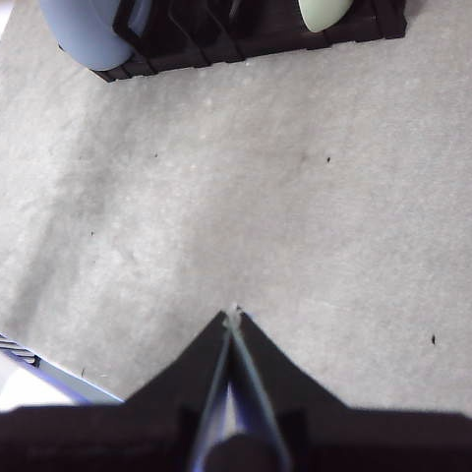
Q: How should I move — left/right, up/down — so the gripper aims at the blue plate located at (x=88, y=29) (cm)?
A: 15.7 centimeters to the left; 10.4 centimeters up
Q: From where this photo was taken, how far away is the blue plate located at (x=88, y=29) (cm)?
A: 47.2 centimeters
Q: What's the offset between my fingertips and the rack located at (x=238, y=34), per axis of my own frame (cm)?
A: 0.3 centimeters to the right; 9.9 centimeters up; 39.4 centimeters forward
